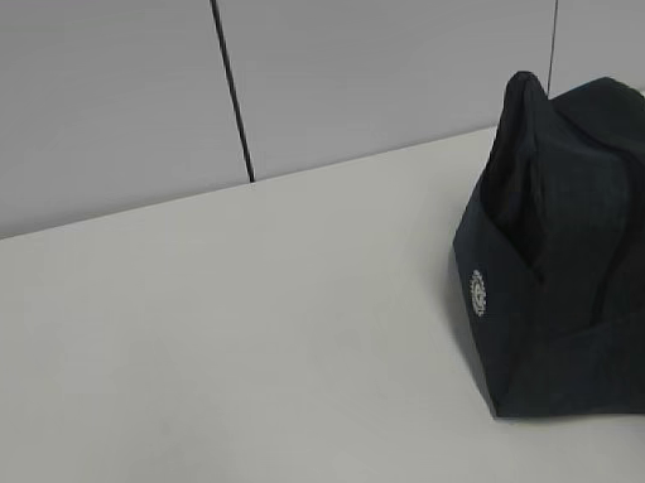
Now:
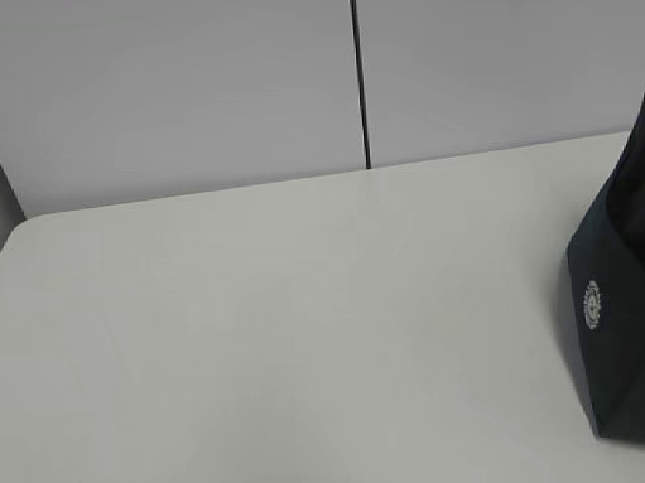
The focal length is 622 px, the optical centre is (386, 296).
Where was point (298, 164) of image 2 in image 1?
[177, 184]
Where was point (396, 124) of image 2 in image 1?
[275, 135]
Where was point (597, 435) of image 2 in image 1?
[495, 416]
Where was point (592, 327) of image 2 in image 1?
[480, 314]
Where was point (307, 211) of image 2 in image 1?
[190, 231]
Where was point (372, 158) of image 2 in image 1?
[255, 170]
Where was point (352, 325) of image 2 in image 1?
[248, 343]
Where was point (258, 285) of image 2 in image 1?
[143, 314]
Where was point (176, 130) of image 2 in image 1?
[36, 160]
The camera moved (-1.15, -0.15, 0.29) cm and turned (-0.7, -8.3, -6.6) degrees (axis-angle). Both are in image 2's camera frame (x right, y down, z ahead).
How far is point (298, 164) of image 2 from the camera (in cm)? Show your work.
Same point in image 1: (177, 184)
Lens distortion: small
With the camera's turn undone = (177, 184) rotated by (0.7, 8.3, 6.6) degrees = (287, 163)
Shift in x = 287 - 298 = -11 px
Pixels from centre = 287 - 386 = -99 px
Depth = (focal length * move right - pixels from centre * move ahead) / shift = (622 * (-1.15) - (-99) * 0.29) / (-11) = (-715.3 - (-28.71)) / (-11) = -686.59 / (-11) = 62.4 cm
